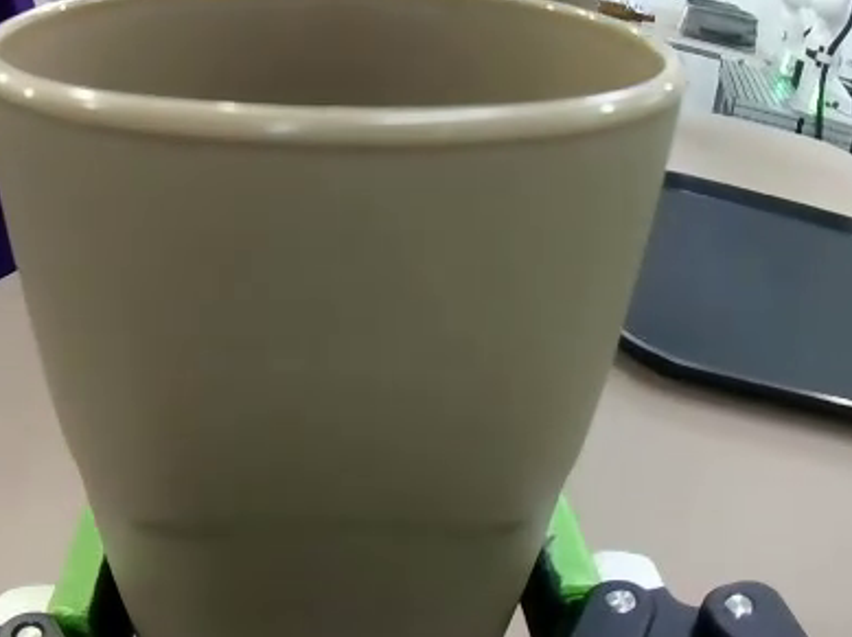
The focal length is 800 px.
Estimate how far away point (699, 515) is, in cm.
27.5
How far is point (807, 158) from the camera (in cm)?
83.1
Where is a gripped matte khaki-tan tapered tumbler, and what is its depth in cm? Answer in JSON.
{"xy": [331, 219], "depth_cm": 5.7}
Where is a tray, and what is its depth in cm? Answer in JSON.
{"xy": [780, 300], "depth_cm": 45.3}
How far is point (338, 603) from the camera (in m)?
0.080
